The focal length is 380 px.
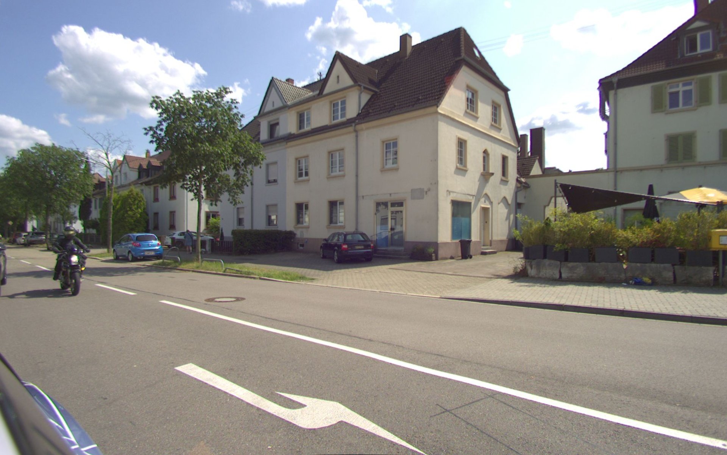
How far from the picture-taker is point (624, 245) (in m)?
10.5

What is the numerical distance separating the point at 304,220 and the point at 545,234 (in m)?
16.1

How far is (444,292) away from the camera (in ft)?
32.4

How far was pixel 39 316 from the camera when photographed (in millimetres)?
6778

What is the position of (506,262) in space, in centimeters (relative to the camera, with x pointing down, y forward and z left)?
(161, 1750, -686)

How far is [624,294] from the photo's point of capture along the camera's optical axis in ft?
28.1

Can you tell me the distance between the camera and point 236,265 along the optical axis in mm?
16643

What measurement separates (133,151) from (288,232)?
10854mm

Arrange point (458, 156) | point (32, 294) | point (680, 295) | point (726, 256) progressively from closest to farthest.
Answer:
point (680, 295), point (32, 294), point (726, 256), point (458, 156)

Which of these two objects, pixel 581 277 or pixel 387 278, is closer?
pixel 581 277

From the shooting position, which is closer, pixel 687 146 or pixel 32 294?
pixel 32 294

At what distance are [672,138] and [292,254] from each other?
76.5 feet

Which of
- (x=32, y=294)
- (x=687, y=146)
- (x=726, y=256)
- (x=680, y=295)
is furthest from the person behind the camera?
(x=687, y=146)

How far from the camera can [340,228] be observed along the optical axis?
73.3ft

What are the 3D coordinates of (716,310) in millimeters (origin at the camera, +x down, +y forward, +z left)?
(1484, 6866, -6518)

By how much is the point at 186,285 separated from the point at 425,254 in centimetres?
1066

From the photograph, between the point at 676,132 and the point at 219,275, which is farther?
the point at 676,132

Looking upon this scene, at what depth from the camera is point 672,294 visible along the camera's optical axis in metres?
8.44

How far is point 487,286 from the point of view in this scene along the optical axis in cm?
1076

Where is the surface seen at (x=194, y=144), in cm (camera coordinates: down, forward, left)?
(-346, 1648, 711)

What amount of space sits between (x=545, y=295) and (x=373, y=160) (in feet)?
44.3

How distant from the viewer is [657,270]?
9.97 metres

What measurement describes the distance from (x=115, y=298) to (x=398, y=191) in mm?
13745
